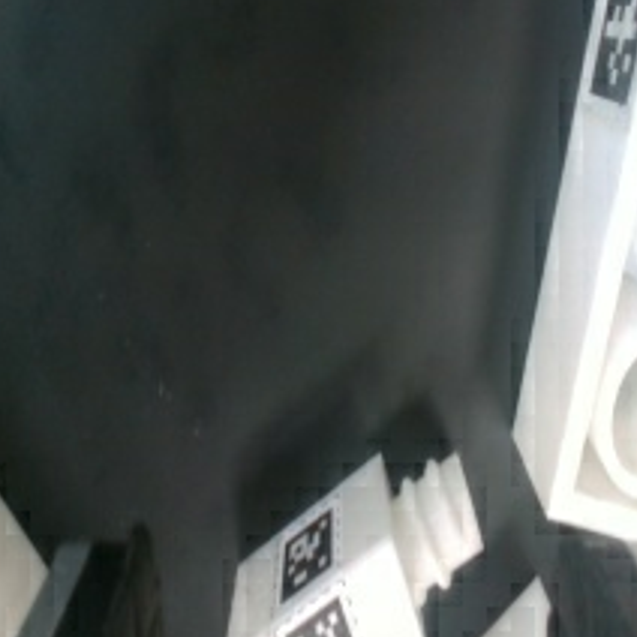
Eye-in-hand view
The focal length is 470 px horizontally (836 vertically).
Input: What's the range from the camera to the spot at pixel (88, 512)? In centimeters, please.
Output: ~18.6 centimeters.
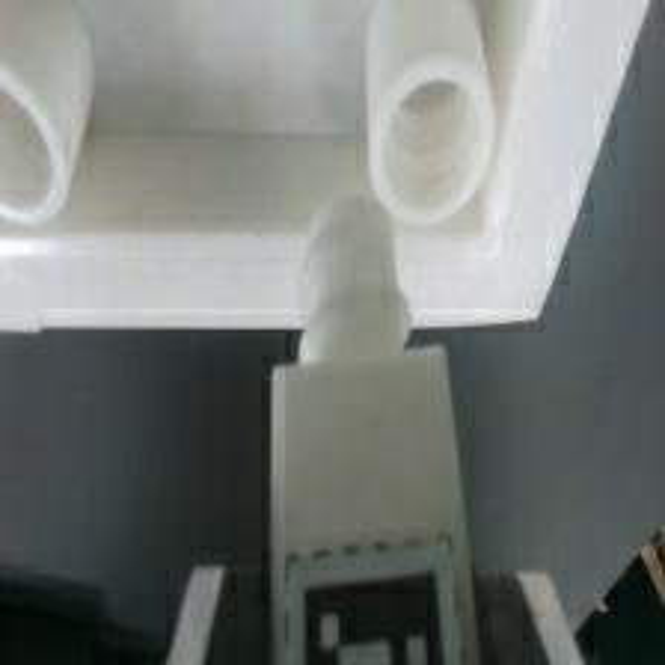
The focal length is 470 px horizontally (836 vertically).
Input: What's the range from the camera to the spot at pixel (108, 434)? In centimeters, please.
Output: ~25.2 centimeters.
